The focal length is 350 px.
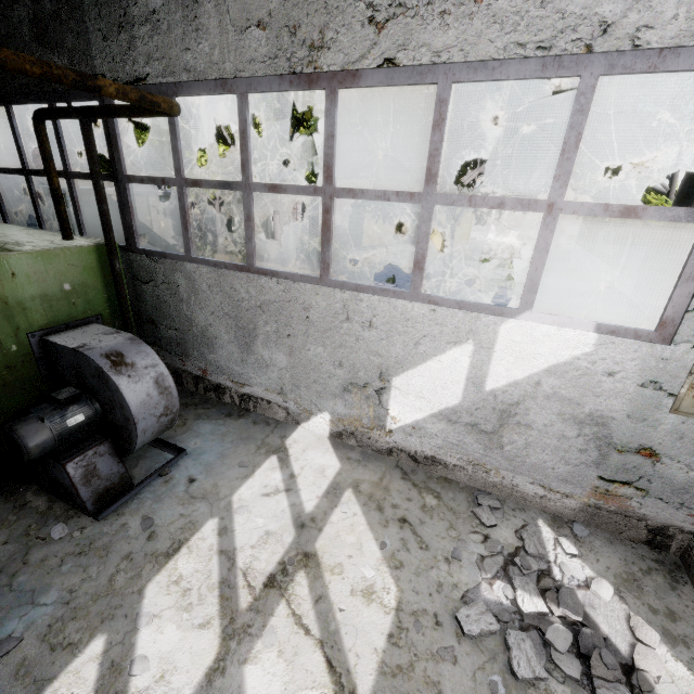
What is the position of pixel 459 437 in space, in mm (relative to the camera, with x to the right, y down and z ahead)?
(1596, 1287, 4934)

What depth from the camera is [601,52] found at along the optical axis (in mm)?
3059

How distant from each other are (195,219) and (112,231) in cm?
2093

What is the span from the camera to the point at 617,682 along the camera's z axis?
309cm

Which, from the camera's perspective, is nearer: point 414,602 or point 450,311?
point 414,602

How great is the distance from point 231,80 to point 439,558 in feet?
21.3

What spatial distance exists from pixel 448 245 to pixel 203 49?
23.5 ft

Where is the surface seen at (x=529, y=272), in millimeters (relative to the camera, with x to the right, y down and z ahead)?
(2050, -833, 3893)

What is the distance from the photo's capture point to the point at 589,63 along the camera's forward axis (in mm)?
3121

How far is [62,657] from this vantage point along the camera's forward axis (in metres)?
3.03

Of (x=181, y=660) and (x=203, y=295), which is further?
(x=203, y=295)

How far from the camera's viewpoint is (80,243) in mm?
4730

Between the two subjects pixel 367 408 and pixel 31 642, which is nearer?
pixel 31 642

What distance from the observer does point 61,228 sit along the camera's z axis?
4.78 metres

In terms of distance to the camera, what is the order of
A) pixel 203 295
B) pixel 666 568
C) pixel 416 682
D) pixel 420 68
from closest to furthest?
pixel 416 682 → pixel 420 68 → pixel 666 568 → pixel 203 295

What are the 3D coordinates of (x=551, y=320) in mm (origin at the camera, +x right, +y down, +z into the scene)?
(2339, -304, 3971)

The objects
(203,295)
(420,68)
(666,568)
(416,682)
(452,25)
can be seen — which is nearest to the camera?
(416,682)

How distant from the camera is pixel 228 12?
420 centimetres

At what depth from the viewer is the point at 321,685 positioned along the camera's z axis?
2.96 metres

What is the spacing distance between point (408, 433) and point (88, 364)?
4.32 metres

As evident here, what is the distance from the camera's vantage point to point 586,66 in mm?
3137

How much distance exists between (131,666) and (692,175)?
814 centimetres

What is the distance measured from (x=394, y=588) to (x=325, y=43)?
6.04m
